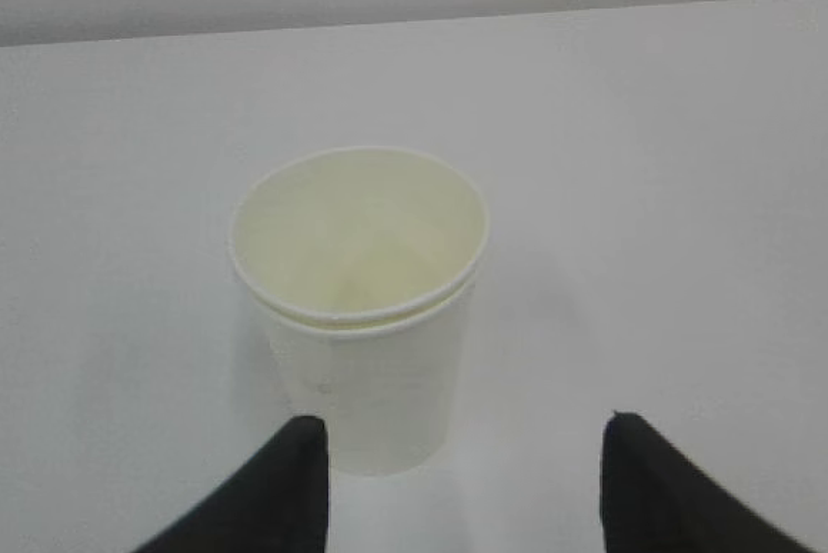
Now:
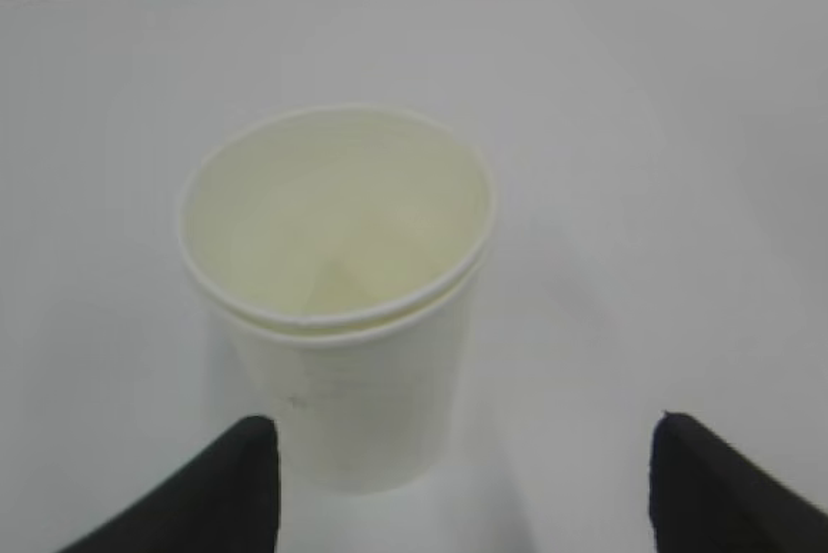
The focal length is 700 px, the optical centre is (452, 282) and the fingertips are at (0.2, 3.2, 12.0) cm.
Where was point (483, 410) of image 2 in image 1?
[479, 404]
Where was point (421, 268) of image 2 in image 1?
[426, 280]
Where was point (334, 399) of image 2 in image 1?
[356, 386]
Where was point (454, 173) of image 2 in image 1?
[454, 199]
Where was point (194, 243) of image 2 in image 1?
[242, 253]
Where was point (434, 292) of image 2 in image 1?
[440, 295]
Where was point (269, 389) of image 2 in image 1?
[299, 376]
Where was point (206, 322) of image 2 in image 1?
[234, 317]
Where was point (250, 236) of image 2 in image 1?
[282, 249]
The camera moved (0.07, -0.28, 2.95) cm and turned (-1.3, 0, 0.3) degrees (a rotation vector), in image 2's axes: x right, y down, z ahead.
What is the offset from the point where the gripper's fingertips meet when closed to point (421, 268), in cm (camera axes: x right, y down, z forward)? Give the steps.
In image 1: (426, 280)
Lens distortion: small
Without the rotation = (426, 280) rotated by (1.3, 0, -0.3) degrees = (426, 264)
Shift in x = 426 - 421 = 5 px, too small to triangulate
Depth ≈ 20.2 cm
Right of the camera = (x - centre x) * depth / focal length = (421 - 452) * 20.2 / 700 = -0.9 cm
Down from the camera = (y - centre y) * depth / focal length = (268 - 282) * 20.2 / 700 = -0.4 cm
From the fingertips = (right, down, depth) - fingertips = (-0.9, -0.4, 20.2) - (0.2, 3.2, 12.0) = (-1.1, -3.6, 8.2) cm
If I closed now, would that point be between the fingertips? no
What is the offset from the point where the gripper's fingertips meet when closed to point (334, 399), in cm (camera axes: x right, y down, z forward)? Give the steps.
In image 1: (356, 386)
Lens distortion: small
Without the rotation = (356, 386) rotated by (1.3, 0, -0.3) degrees = (357, 370)
Shift in y = 370 - 399 = -29 px
Pixels from centre = 370 - 282 = 88 px
Depth = (focal length * move down - pixels from centre * move ahead) / shift = (700 * (-0.28) - 88 * 2.95) / (-29) = (-196 - 259.6) / (-29) = -455.6 / (-29) = 15.7 cm
Right of the camera = (x - centre x) * depth / focal length = (334 - 452) * 15.7 / 700 = -2.6 cm
Down from the camera = (y - centre y) * depth / focal length = (399 - 282) * 15.7 / 700 = 2.6 cm
From the fingertips = (right, down, depth) - fingertips = (-2.6, 2.6, 15.7) - (0.2, 3.2, 12.0) = (-2.8, -0.6, 3.7) cm
If I closed now, would that point be between the fingertips? no
